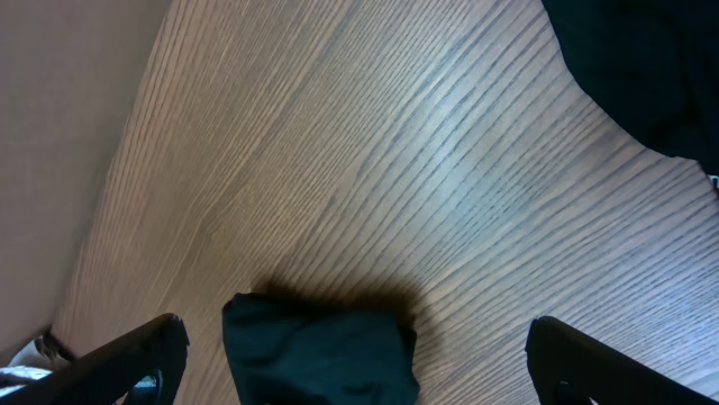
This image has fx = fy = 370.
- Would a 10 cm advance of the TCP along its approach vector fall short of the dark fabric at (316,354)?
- Yes.
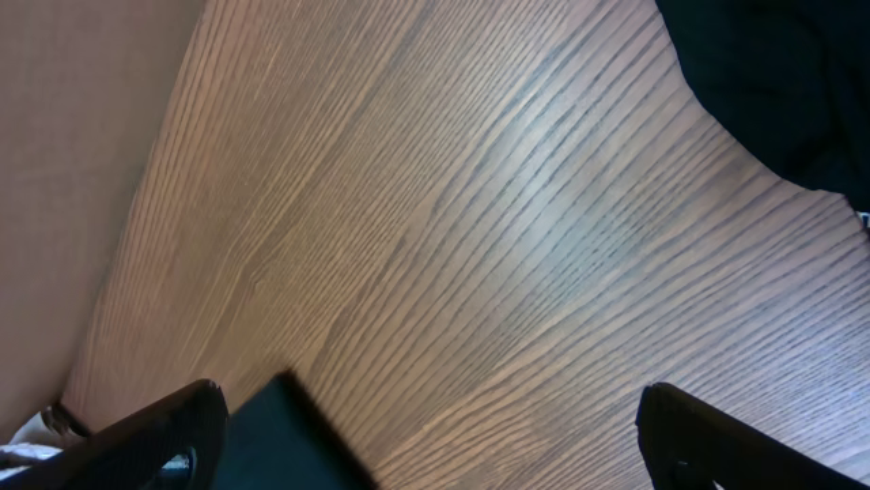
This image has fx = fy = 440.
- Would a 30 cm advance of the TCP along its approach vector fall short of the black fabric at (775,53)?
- No.
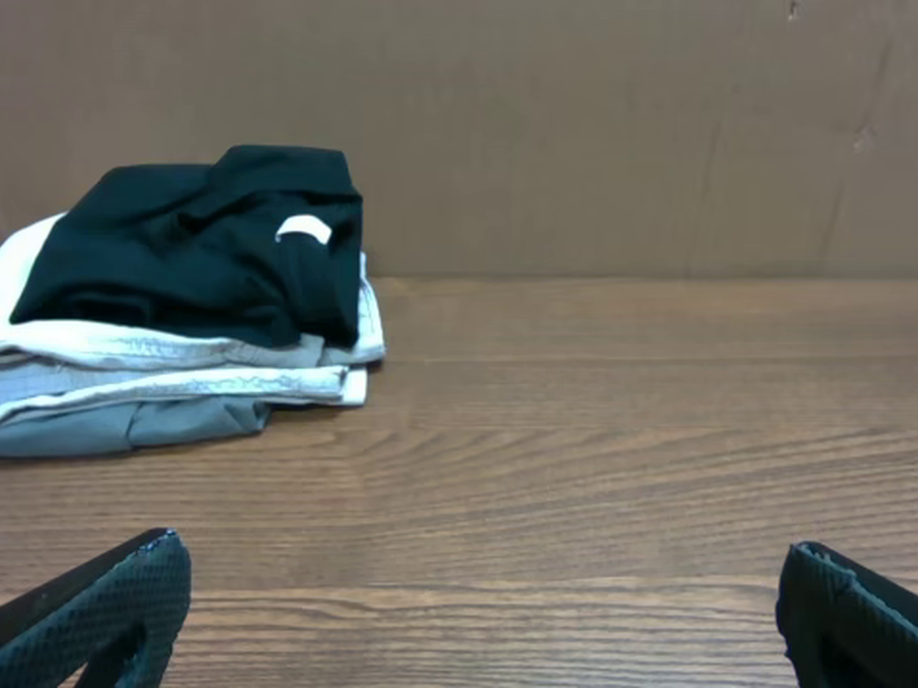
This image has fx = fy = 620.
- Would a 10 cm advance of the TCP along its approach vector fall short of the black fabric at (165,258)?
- Yes.
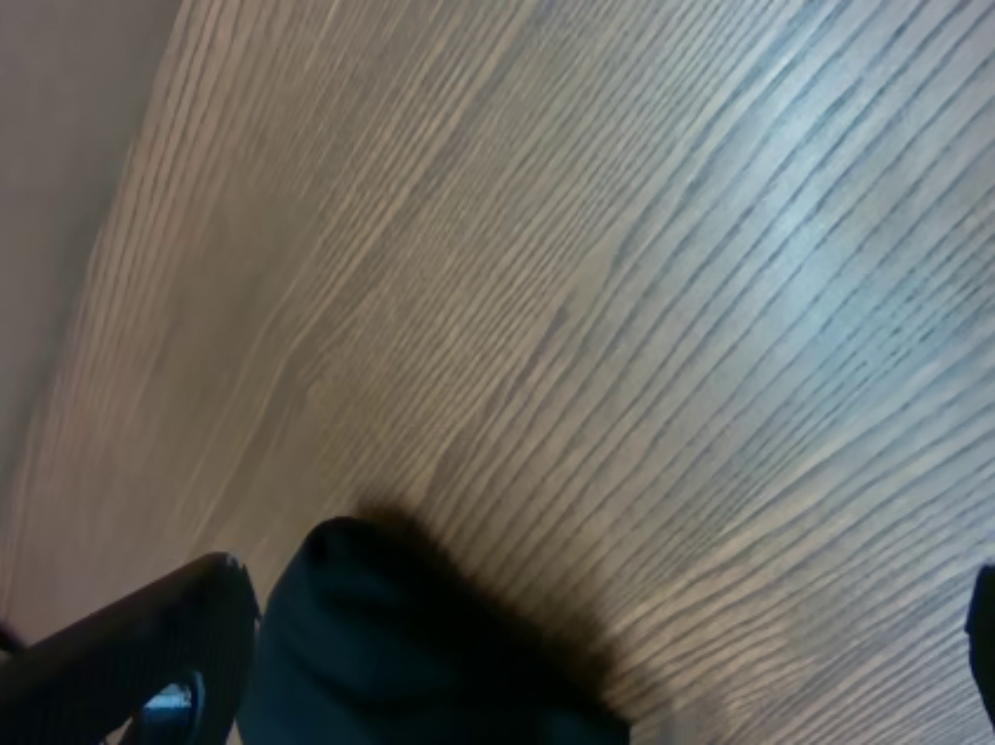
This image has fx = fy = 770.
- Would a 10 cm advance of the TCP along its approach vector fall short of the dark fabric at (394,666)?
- Yes.
